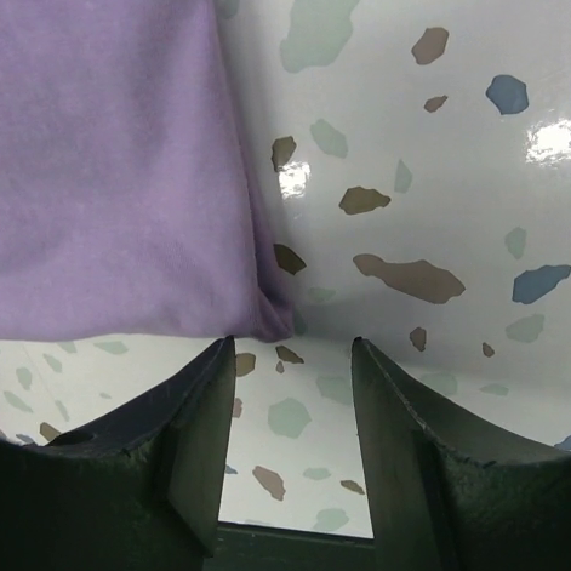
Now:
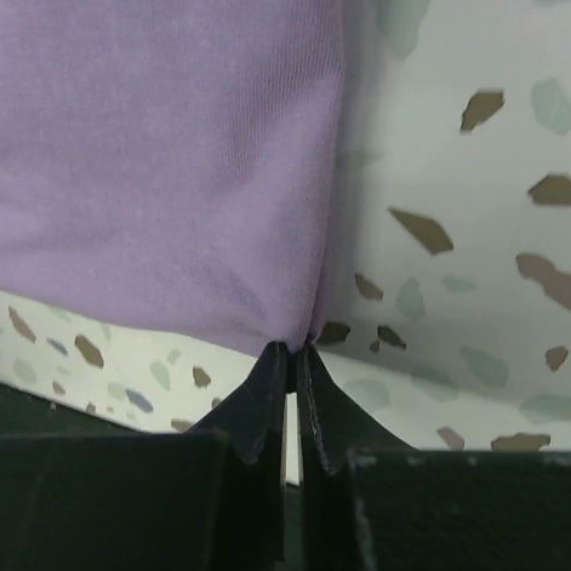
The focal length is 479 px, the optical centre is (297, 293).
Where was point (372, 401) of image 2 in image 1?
[296, 421]
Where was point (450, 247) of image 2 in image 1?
[303, 265]
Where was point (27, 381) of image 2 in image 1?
hidden
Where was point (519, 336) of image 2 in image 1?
[383, 327]
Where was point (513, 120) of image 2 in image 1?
[307, 155]
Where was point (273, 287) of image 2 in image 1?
moved
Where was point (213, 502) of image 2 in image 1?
on the gripper
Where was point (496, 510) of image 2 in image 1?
on the gripper
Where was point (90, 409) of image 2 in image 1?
hidden
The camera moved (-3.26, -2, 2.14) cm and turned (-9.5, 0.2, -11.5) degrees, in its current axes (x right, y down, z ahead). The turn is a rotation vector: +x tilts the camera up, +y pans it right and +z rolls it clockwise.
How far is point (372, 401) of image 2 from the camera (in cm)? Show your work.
Same point in image 1: (296, 421)
Lens distortion: small
Corrected for the turn = (296, 421) rotated by (9.5, -0.2, 11.5) degrees = (277, 336)
Shift in x = 277 - 372 = -95 px
Pixels from centre = 277 - 297 = -20 px
Depth = (focal length * move right - pixels from centre * move ahead) / shift = (479 * (-3.26) - (-20) * 2.14) / (-95) = (-1561.54 - (-42.8)) / (-95) = -1518.74 / (-95) = 16.0 cm
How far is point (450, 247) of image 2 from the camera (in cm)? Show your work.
Same point in image 1: (303, 265)
Lens distortion: small
Corrected for the turn = (303, 265) rotated by (9.5, -0.2, 11.5) degrees = (315, 186)
Shift in x = 315 - 450 = -135 px
Pixels from centre = 315 - 297 = 18 px
Depth = (focal length * move right - pixels from centre * move ahead) / shift = (479 * (-3.26) - 18 * 2.14) / (-135) = (-1561.54 - 38.52) / (-135) = -1600.06 / (-135) = 11.9 cm
